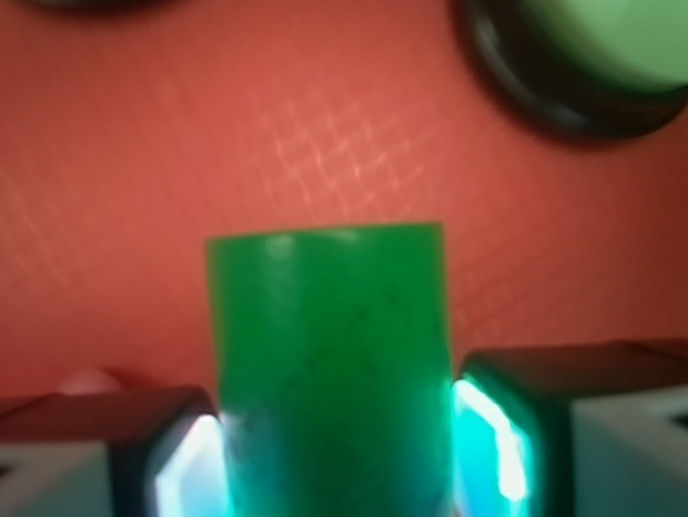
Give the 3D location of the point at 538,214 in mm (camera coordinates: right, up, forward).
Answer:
(59, 13, 125)

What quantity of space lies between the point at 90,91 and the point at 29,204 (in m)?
0.036

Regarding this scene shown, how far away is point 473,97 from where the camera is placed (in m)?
0.122

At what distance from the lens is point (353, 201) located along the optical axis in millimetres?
119

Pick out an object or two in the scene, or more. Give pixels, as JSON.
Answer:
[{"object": "cylinder", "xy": [328, 375]}]

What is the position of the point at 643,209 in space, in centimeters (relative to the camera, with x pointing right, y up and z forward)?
(9.6, 1.6, 12.9)

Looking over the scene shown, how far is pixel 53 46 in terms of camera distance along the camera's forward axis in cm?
10.9

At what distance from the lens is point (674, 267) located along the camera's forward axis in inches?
5.13

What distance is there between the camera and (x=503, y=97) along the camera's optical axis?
0.403 ft

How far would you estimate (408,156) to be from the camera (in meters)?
0.120

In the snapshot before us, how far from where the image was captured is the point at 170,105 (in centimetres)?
11.3

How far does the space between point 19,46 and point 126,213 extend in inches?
2.28

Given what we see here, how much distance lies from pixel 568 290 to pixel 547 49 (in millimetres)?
69

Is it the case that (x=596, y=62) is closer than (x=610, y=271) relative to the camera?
Yes

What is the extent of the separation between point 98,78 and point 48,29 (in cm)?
2.1

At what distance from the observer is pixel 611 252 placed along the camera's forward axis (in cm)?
12.8

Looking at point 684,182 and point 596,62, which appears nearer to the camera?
point 596,62
